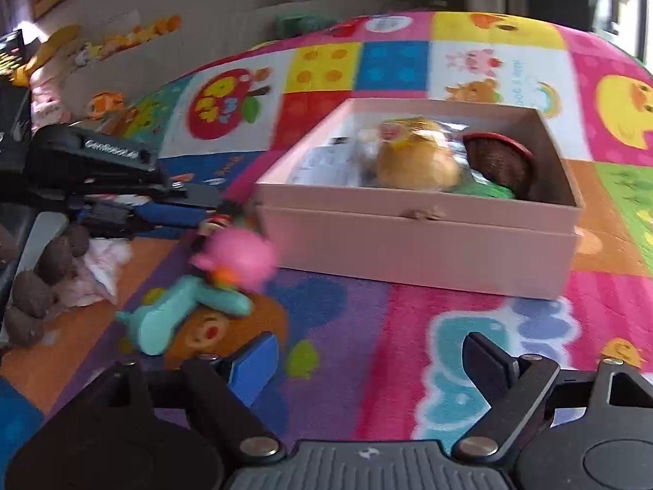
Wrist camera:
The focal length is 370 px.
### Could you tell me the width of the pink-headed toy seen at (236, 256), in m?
0.048

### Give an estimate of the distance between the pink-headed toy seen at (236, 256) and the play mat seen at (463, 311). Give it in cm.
14.5

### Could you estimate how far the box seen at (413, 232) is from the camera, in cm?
21.4

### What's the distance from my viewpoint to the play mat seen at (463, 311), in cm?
21.8

